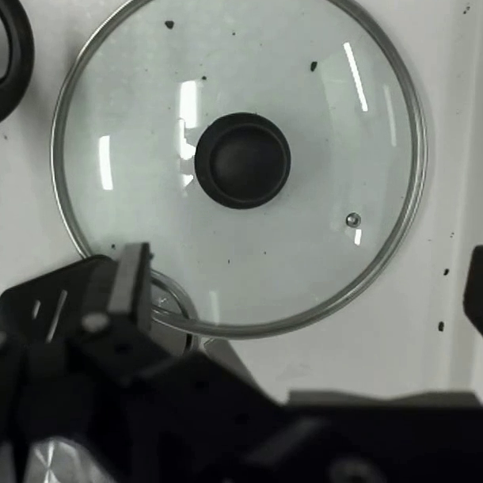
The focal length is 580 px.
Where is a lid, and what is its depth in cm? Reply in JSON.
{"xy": [240, 129], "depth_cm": 34.8}
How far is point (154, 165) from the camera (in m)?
0.394
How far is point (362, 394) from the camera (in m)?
0.418
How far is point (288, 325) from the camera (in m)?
0.404
